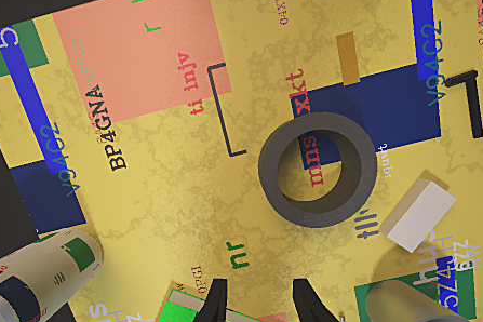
Q: Can you tell me the distance from the gripper's fingers to the block at [417, 214]? Give it in millimeters. Tell me briefly.
A: 228 mm from the fingertips.
Q: What's the sideways correction so the jaws line up with the roll of tape at [349, 178]? Give it in millimeters. Tell me briefly.
A: 98 mm right, roughly.
Q: Alignment to the can at [25, 292], two components please: lateral and vertical. Give it in millimeters. Reply in plain English.
A: Needs 172 mm left and 43 mm down to point at the can at [25, 292].
Q: What's the along-axis gap between the gripper tips and the can at [25, 292]? Give it in millimeters. Tell me briefly.
A: 63 mm ahead.
Q: Quick one: is the hex key at [471, 97] leftward of the tool tip? Reply YES or NO.
A: NO
Q: my fingertips and the point at [335, 37], less than 500 mm apart? Reply YES or NO.
A: YES
